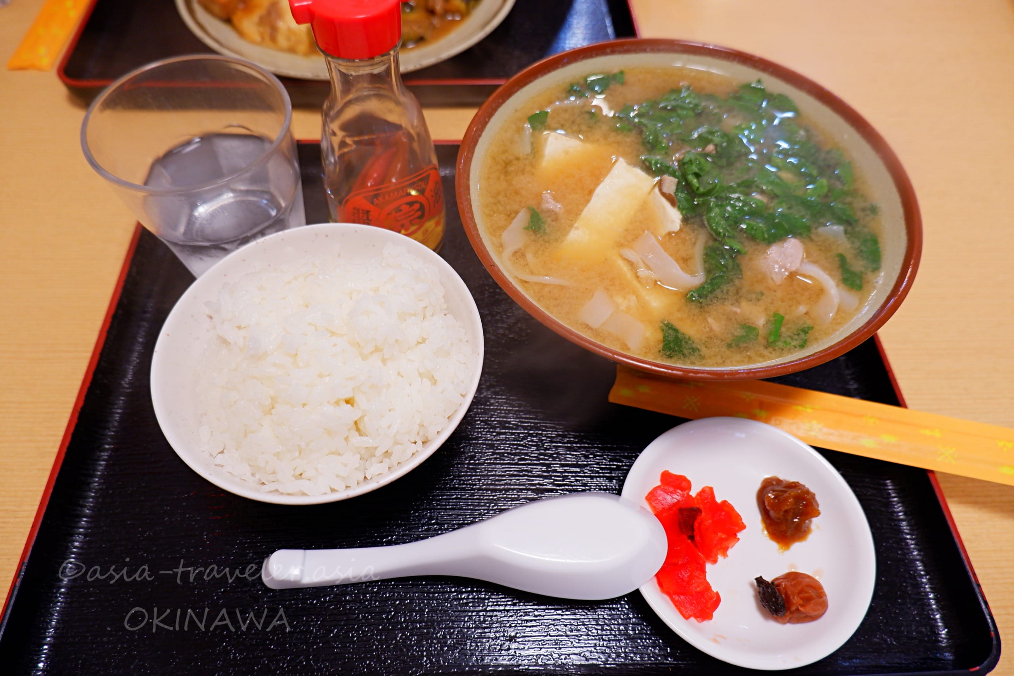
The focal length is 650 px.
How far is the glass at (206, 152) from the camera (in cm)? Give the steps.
Edges: (155, 61), (245, 243)
Physical size: about 10.1 cm
Apparent size = sqrt((245 - 155)^2 + (243 - 61)^2) = 203 px
Depth = focal length * physical size / apparent size = 650 * 10.1 / 203 = 32.3 cm
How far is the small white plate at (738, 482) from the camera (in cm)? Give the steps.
Edges: (639, 588), (873, 586)
Physical size: about 10.3 cm
Apparent size = sqrt((873 - 639)^2 + (588 - 586)^2) = 234 px
Depth = focal length * physical size / apparent size = 650 * 10.3 / 234 = 28.6 cm
